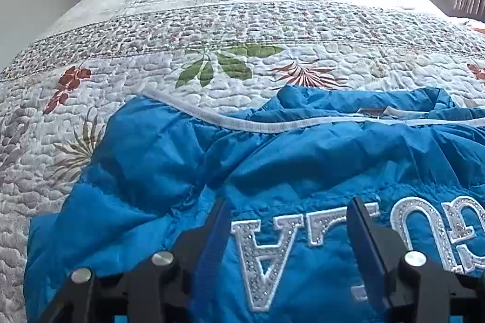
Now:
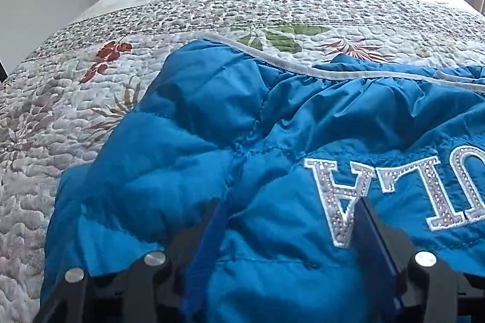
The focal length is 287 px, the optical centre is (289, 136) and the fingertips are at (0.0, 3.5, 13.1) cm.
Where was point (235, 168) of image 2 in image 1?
[172, 233]
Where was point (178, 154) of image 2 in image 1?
[120, 230]
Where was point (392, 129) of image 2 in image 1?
[327, 177]
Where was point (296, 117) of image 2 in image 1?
[229, 178]
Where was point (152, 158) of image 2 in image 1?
[99, 236]
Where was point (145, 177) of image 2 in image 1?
[93, 254]
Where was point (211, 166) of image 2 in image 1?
[150, 235]
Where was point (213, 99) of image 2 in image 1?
[151, 171]
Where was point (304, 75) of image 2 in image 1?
[240, 130]
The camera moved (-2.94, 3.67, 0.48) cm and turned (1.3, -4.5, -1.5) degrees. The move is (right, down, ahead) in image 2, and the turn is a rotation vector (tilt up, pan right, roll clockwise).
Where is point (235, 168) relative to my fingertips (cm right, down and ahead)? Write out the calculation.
Same point in image 1: (172, 233)
Lens distortion: too large to triangulate
Estimated depth ≈ 13.6 cm
Right of the camera = (x - centre x) × depth / focal length = (235 - 289) × 13.6 / 287 = -2.6 cm
Down from the camera = (y - centre y) × depth / focal length = (168 - 136) × 13.6 / 287 = 1.5 cm
Offset = (right, down, depth) - fingertips = (-2.6, 1.5, 13.6) - (0.0, 3.5, 13.1) = (-2.6, -2.0, 0.5) cm
If I closed now, would that point be between the fingertips? maybe
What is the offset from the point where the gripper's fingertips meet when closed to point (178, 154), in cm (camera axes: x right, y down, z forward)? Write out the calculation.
Same point in image 1: (120, 230)
Lens distortion: too large to triangulate
Estimated depth ≈ 13.0 cm
Right of the camera ≈ -5.3 cm
Down from the camera ≈ 0.9 cm
Offset = (right, down, depth) - fingertips = (-5.3, 0.9, 13.0) - (0.0, 3.5, 13.1) = (-5.3, -2.6, -0.1) cm
If I closed now, would that point be between the fingertips? no
